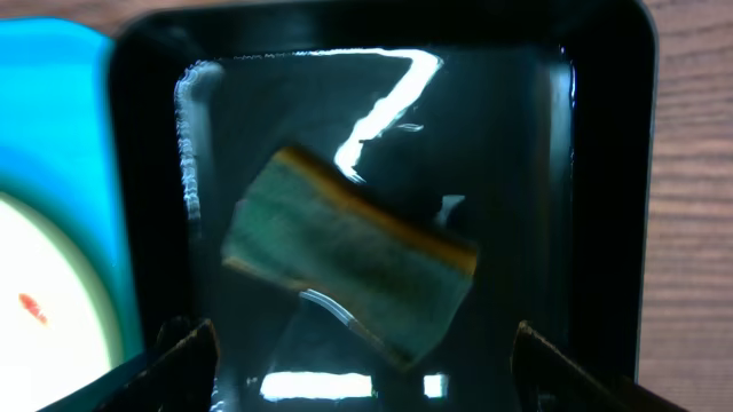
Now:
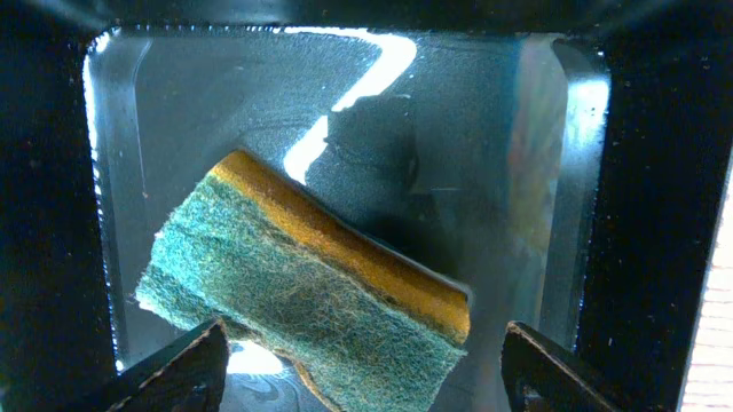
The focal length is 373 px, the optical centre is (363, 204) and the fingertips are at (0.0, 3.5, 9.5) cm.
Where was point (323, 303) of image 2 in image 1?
[361, 252]
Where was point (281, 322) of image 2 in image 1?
[331, 267]
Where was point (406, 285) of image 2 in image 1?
[424, 237]
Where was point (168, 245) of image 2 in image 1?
[246, 210]
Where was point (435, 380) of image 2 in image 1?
[452, 307]
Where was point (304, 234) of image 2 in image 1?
[344, 200]
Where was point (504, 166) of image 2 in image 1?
[503, 146]
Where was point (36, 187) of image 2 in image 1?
[142, 175]
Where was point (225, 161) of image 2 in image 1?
[283, 150]
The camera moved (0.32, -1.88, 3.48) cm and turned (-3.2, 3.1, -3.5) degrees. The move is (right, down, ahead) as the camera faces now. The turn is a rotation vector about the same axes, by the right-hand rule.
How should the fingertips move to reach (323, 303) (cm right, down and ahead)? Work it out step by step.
Match in image 1: (361, 252)
Lens distortion: small
With the camera's turn undone = (361, 252) rotated by (3.2, -3.1, 3.5) degrees = (339, 230)
Disparity in y = 230 − 303 = -73 px
Pixels from centre = 230 − 204 = 26 px
Depth = (focal length × move down − pixels from centre × move ahead) ÷ disparity = (373 × (-1.88) − 26 × 3.48) ÷ (-73) = (-701.24 − 90.48) ÷ (-73) = -791.72 ÷ (-73) = 10.8 cm
Right of the camera = (x − centre x) × depth ÷ focal length = (323 − 363) × 10.8 ÷ 373 = -1.2 cm
Down from the camera = (y − centre y) × depth ÷ focal length = (303 − 204) × 10.8 ÷ 373 = 2.9 cm
From the fingertips = (right, down, depth) − fingertips = (-1.2, 2.9, 10.8) − (0.0, 3.5, 9.5) = (-1.2, -0.6, 1.3) cm
Between the fingers? maybe
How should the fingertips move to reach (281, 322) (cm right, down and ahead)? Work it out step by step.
Match in image 1: (331, 267)
Lens distortion: small
With the camera's turn undone = (331, 267) rotated by (3.2, -3.1, 3.5) degrees = (308, 243)
Disparity in y = 243 − 322 = -79 px
Pixels from centre = 243 − 204 = 39 px
Depth = (focal length × move down − pixels from centre × move ahead) ÷ disparity = (373 × (-1.88) − 39 × 3.48) ÷ (-79) = (-701.24 − 135.72) ÷ (-79) = -836.96 ÷ (-79) = 10.6 cm
Right of the camera = (x − centre x) × depth ÷ focal length = (281 − 363) × 10.6 ÷ 373 = -2.3 cm
Down from the camera = (y − centre y) × depth ÷ focal length = (322 − 204) × 10.6 ÷ 373 = 3.4 cm
From the fingertips = (right, down, depth) − fingertips = (-2.3, 3.4, 10.6) − (0.0, 3.5, 9.5) = (-2.3, -0.1, 1.1) cm
Between the fingers? maybe
